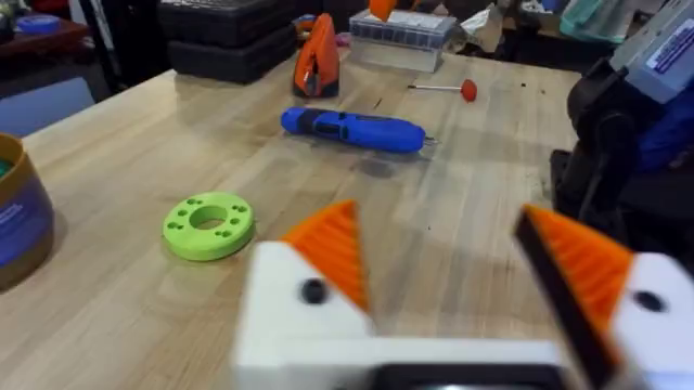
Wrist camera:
(1) How much more distant from the viewpoint is pixel column 18, row 28 than pixel column 253, row 228? Measure in inches. No need to be exact. Don't use digits.
Solution: thirty-four inches
(2) Which object has the greater depth, pixel column 39, row 18 or pixel column 75, row 198?
Solution: pixel column 39, row 18
(3) I'm trying to figure out if pixel column 85, row 243 or pixel column 482, row 158 is closer to the camera. Which?
Solution: pixel column 85, row 243
